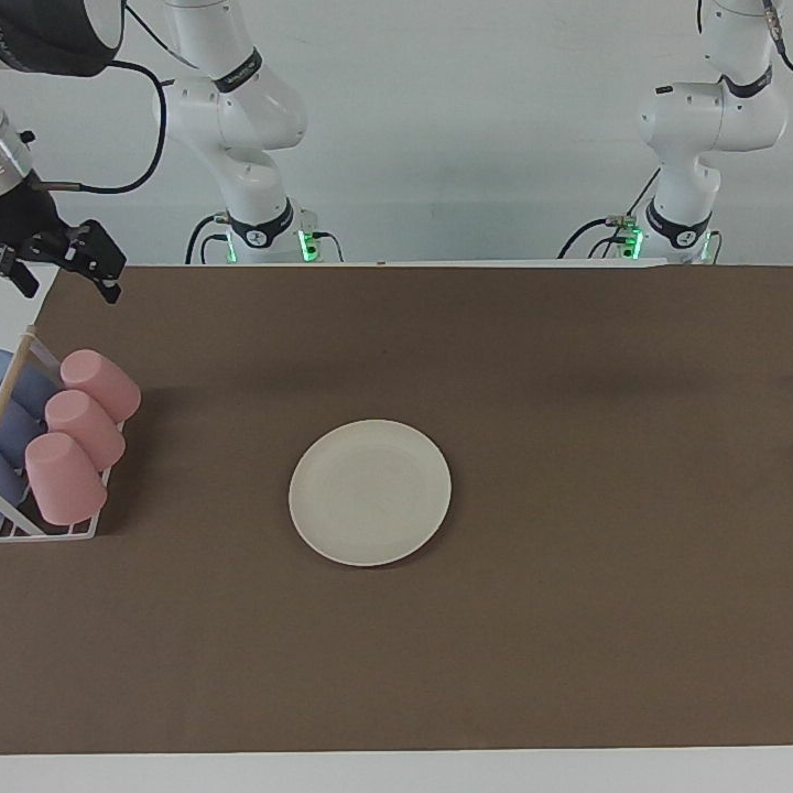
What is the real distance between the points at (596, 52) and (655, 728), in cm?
141.9
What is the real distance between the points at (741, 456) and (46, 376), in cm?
101.2
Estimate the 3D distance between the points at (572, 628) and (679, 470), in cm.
29.5
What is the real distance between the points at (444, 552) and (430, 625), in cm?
9.9
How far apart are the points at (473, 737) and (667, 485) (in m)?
0.441
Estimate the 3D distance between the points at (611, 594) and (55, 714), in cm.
69.3
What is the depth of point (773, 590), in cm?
89.6
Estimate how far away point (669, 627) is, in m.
0.871
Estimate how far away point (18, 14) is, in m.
0.511
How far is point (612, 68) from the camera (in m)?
1.610
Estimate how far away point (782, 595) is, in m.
0.894
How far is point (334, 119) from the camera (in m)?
1.686
